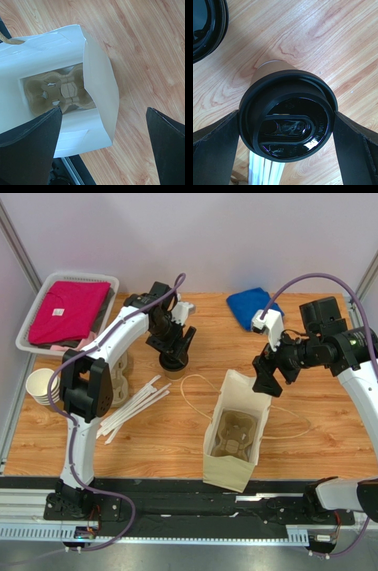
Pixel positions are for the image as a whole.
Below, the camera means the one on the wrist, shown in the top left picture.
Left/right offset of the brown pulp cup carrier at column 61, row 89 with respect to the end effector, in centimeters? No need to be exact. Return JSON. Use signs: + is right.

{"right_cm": -10}

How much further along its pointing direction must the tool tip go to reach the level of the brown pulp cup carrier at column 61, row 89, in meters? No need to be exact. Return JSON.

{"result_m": 0.18}

